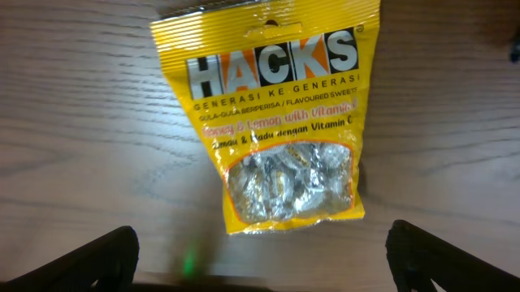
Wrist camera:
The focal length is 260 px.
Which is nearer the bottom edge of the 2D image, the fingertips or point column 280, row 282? point column 280, row 282
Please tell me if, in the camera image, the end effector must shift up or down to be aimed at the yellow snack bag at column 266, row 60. up
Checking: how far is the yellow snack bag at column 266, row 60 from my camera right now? 132mm
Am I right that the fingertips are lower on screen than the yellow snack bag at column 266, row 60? yes
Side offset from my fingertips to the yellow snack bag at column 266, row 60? right 4mm
